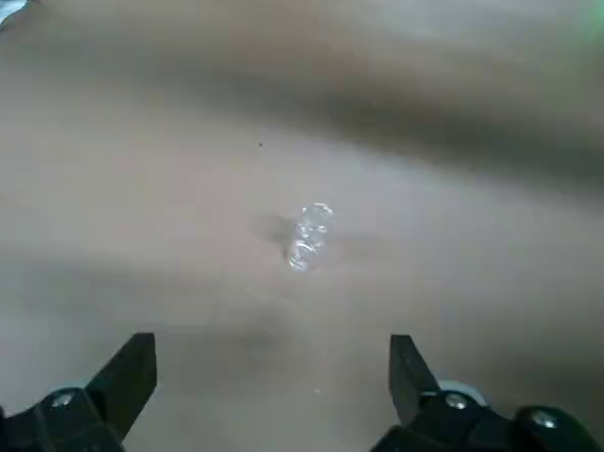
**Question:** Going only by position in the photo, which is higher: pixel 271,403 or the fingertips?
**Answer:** the fingertips

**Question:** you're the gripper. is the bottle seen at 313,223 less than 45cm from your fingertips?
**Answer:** yes

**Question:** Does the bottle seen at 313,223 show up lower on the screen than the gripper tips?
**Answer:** no

